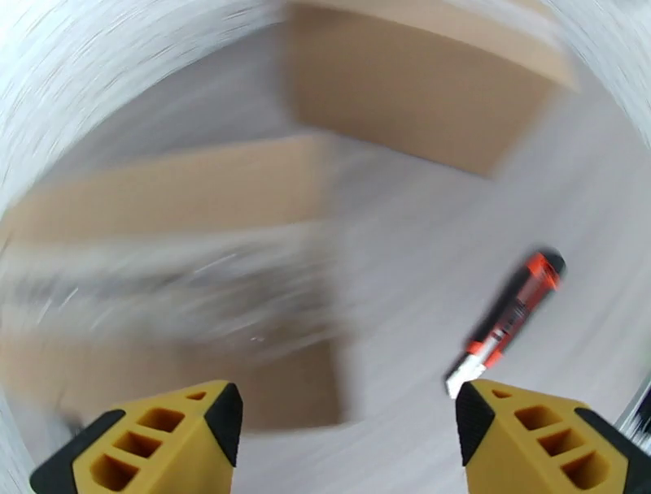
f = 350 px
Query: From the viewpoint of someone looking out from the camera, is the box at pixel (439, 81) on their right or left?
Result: right
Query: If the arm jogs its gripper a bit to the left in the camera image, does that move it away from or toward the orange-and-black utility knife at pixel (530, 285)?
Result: away from
